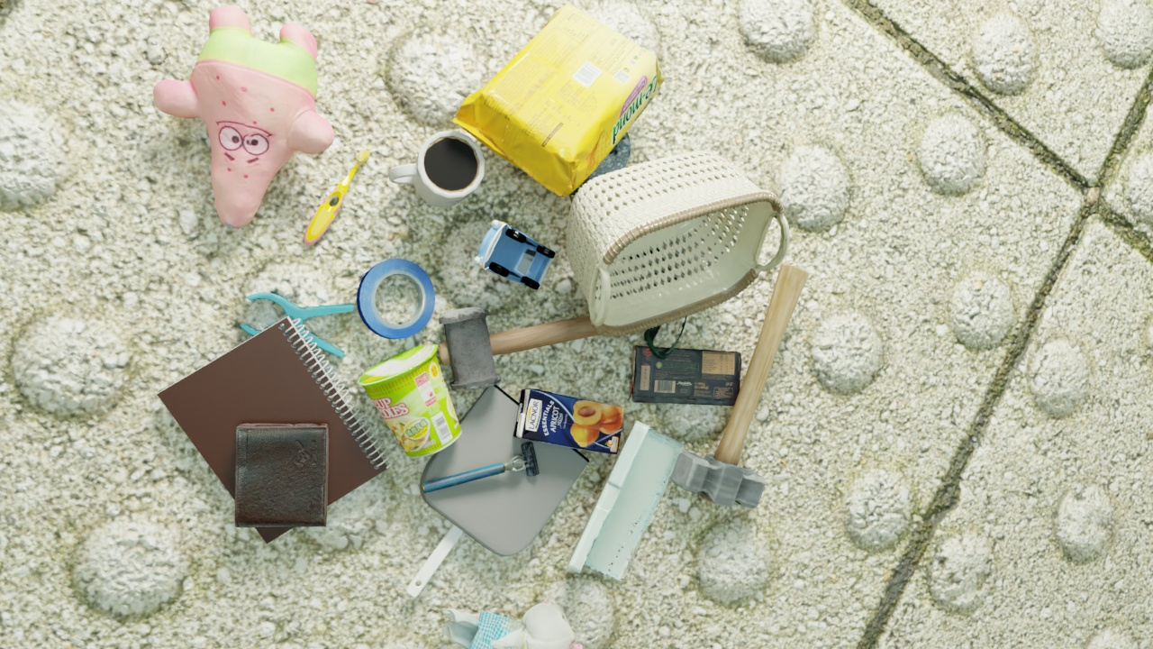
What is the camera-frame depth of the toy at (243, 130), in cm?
90.4
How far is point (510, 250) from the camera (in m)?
0.94
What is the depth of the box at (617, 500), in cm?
104.1
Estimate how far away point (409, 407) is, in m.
0.91
